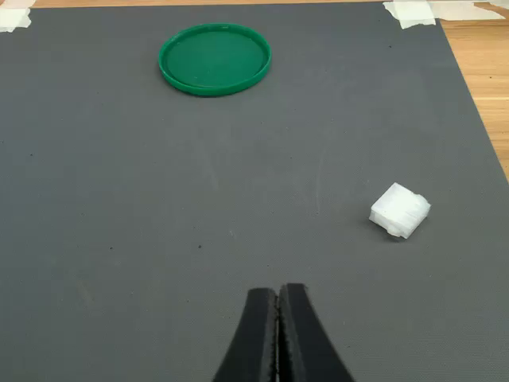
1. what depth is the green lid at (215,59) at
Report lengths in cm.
38.7
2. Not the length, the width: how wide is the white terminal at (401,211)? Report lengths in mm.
27
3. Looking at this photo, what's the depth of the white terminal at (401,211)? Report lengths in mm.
274
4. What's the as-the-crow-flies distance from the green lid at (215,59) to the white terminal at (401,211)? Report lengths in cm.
19.9
